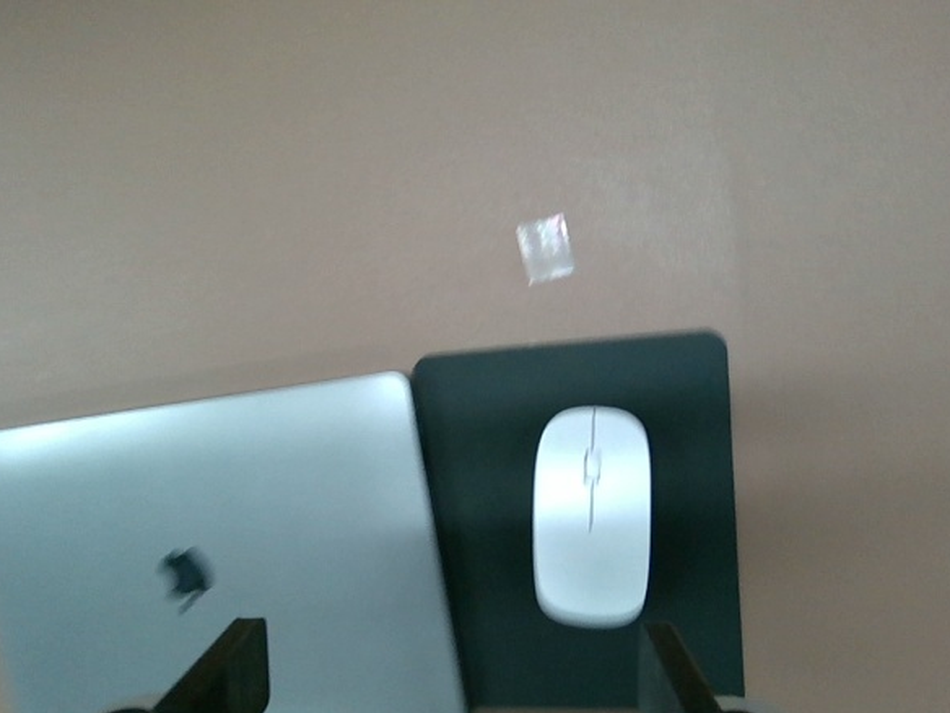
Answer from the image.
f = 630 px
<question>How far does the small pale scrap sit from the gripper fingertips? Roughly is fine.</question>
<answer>roughly 21 cm</answer>
